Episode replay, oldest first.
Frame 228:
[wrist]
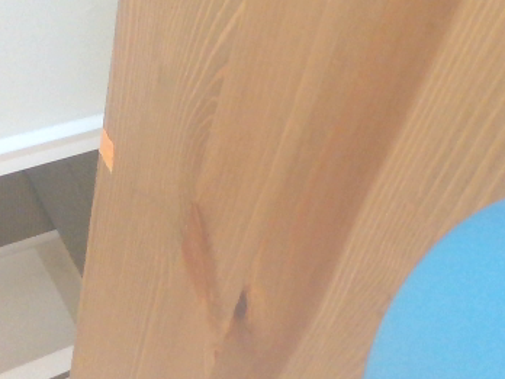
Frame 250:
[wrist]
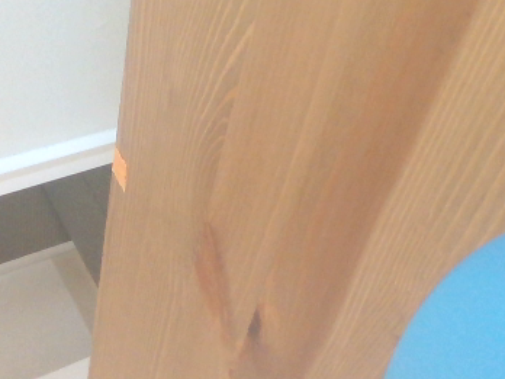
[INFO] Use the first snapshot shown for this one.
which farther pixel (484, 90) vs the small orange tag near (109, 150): the small orange tag near (109, 150)
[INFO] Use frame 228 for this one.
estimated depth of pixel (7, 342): 111 inches
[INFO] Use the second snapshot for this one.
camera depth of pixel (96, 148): 36 inches
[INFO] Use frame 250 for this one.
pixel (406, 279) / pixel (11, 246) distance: 124 inches
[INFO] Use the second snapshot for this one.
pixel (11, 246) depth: 129 inches
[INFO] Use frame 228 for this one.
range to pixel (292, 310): 13 inches
